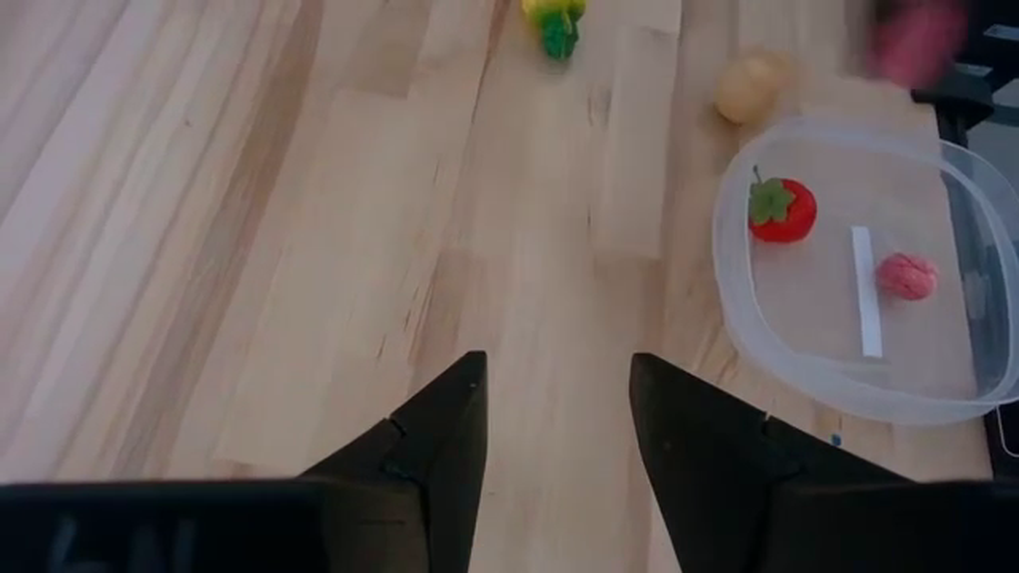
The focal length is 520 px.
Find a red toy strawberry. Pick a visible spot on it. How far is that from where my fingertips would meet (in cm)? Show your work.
Where the fingertips would meet: pixel (561, 381), depth ≈ 11.0 cm
Red toy strawberry: pixel (784, 206), depth ≈ 30.6 cm
Ahead = object depth - fingertip depth = 30.6 - 11.0 = 19.6 cm
Right of the fingertips ≈ 15.1 cm
Down from the fingertips ≈ -7.0 cm
Total distance = √(ahead² + right² + down²) = √(19.6² + 15.1² + (-7.0)²) = 25.7 cm
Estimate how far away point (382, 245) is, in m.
0.316
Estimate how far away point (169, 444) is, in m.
0.268
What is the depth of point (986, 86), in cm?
39.1
